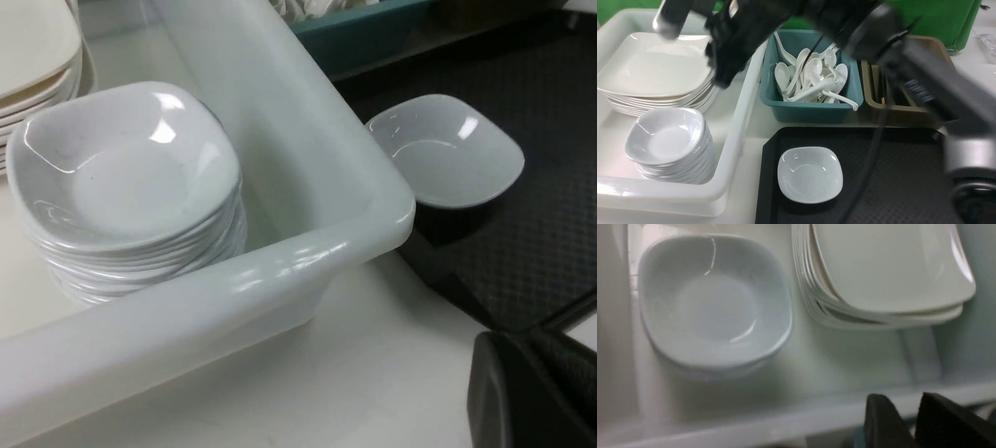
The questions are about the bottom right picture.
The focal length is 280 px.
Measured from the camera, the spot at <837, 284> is 32.4 cm away.
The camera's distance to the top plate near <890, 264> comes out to 37.7 cm.
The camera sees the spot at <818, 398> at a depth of 37.7 cm.
